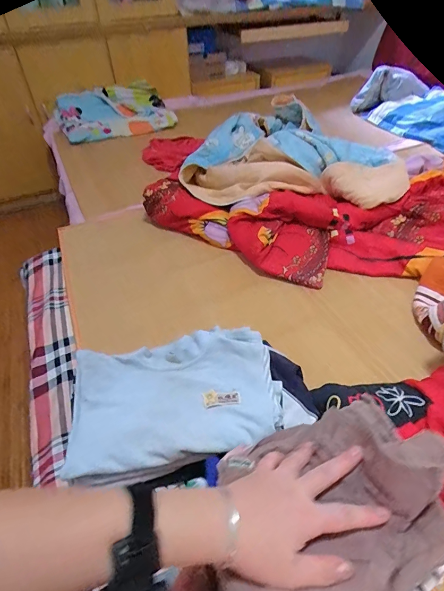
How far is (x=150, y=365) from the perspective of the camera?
0.572m

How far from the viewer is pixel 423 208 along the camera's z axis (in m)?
0.967

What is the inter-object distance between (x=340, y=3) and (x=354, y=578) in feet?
7.712

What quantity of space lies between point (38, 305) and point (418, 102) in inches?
68.72

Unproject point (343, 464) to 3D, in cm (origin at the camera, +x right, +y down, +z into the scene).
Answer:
(12.1, 16.9, 35.7)

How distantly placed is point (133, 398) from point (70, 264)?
24.65 inches

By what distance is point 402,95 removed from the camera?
5.482 feet

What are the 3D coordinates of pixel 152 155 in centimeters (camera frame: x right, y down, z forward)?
(-25.7, -51.6, 131.8)

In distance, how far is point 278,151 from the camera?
1.014 m

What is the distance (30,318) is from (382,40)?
86.00 inches

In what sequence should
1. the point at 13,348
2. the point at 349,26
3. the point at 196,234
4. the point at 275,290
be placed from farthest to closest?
the point at 349,26 > the point at 13,348 > the point at 196,234 > the point at 275,290

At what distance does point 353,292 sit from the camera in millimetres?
864

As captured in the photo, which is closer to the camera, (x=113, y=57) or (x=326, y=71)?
(x=113, y=57)

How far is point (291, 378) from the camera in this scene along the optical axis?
0.599m

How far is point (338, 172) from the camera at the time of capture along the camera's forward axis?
3.205 feet

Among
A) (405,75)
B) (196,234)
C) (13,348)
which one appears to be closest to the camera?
(196,234)

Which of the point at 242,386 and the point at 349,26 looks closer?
the point at 242,386

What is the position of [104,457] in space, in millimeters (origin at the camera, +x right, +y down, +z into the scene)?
(-152, 210, 463)

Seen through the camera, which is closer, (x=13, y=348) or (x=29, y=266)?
(x=29, y=266)

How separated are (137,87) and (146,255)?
95.9 centimetres

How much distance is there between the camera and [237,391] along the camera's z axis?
53.9 centimetres

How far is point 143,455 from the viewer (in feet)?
1.556

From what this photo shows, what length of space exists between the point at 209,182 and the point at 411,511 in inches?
35.29
